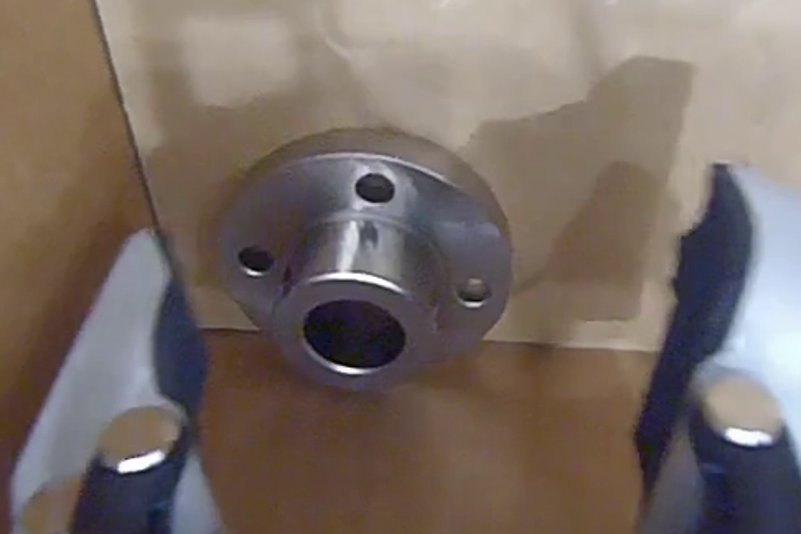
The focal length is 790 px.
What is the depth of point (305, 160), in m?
0.144
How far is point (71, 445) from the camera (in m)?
0.090
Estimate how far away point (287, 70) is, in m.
0.139
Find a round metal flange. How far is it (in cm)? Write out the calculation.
Position in the image: (365, 277)
Endpoints: (309, 138), (422, 369)
Apparent size = √((422 − 309)² + (369 − 138)²) = 257 px
True size ≈ 5.0 cm
Distance = focal length × true size ÷ apparent size = 790 × 5.0 ÷ 257 = 15.4 cm
